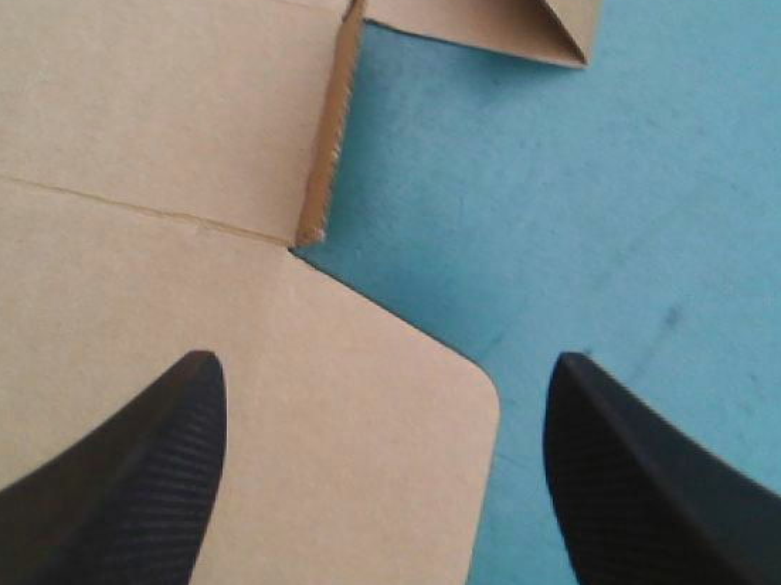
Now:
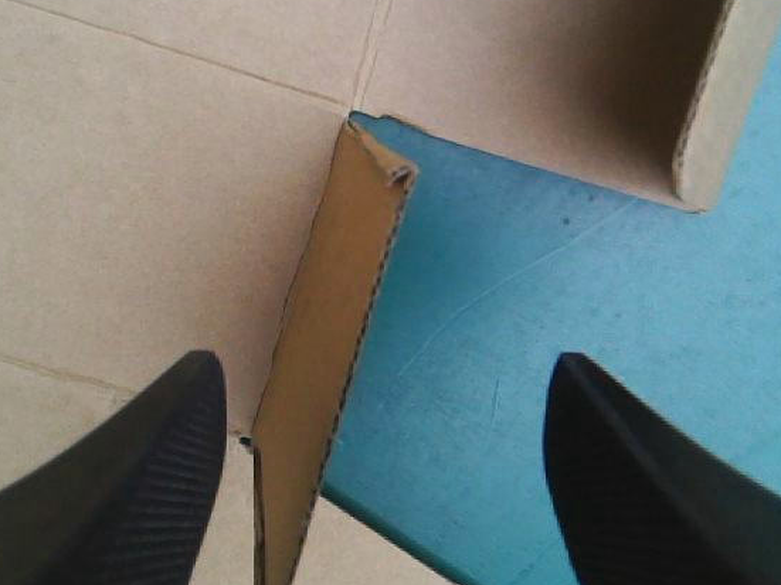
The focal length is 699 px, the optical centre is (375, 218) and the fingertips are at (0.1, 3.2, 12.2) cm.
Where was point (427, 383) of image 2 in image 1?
[414, 205]
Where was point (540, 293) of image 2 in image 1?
[485, 134]
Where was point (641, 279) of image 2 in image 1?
[551, 118]
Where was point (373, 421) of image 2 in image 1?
[380, 236]
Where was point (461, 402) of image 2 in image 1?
[439, 217]
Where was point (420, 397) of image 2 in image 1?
[410, 216]
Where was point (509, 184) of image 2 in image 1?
[455, 61]
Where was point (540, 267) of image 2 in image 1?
[483, 115]
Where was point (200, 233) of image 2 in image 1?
[252, 108]
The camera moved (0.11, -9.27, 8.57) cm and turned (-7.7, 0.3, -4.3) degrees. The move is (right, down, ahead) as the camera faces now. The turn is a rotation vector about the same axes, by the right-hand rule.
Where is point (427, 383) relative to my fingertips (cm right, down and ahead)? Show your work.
Same point in image 1: (414, 205)
Lens distortion: small
With the camera's turn undone = (414, 205) rotated by (7.7, -0.3, 4.3) degrees = (415, 113)
Shift in y = 113 − 383 = -270 px
Pixels from centre = 113 − 218 = -105 px
Depth = (focal length × move down − pixels from centre × move ahead) ÷ shift = (699 × (-9.27) − (-105) × 8.57) ÷ (-270) = (-6479.73 − (-899.85)) ÷ (-270) = -5579.88 ÷ (-270) = 20.7 cm
Right of the camera = (x − centre x) × depth ÷ focal length = (427 − 375) × 20.7 ÷ 699 = 1.5 cm
Down from the camera = (y − centre y) × depth ÷ focal length = (383 − 218) × 20.7 ÷ 699 = 4.9 cm
From the fingertips = (right, down, depth) − fingertips = (1.5, 4.9, 20.7) − (0.1, 3.2, 12.2) = (1.4, 1.7, 8.5) cm
Is that point where the fingertips would close? no
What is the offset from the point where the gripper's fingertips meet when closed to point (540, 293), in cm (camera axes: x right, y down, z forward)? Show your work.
Same point in image 1: (485, 134)
Lens distortion: small
With the camera's turn undone = (485, 134) rotated by (7.7, -0.3, 4.3) degrees = (494, 45)
Shift in y = 45 − 293 = -248 px
Pixels from centre = 45 − 218 = -173 px
Depth = (focal length × move down − pixels from centre × move ahead) ÷ shift = (699 × (-9.27) − (-173) × 8.57) ÷ (-248) = (-6479.73 − (-1482.61)) ÷ (-248) = -4997.12 ÷ (-248) = 20.1 cm
Right of the camera = (x − centre x) × depth ÷ focal length = (540 − 375) × 20.1 ÷ 699 = 4.7 cm
Down from the camera = (y − centre y) × depth ÷ focal length = (293 − 218) × 20.1 ÷ 699 = 2.2 cm
From the fingertips = (right, down, depth) − fingertips = (4.7, 2.2, 20.1) − (0.1, 3.2, 12.2) = (4.6, -1.0, 7.9) cm
Is that point where the fingertips would close? no
